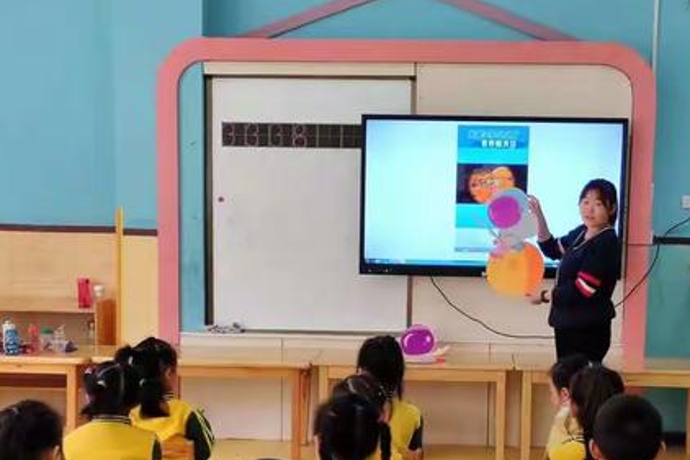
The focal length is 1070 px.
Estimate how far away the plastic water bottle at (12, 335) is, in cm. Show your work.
Edges: (7, 319), (13, 355)
Real size: about 20.6 cm
Size in pixels = sqrt((13 - 7)^2 + (355 - 319)^2) = 36 px
Depth = focal length * real size / size in pixels = 1070 * 20.6 / 36 = 612.3 cm
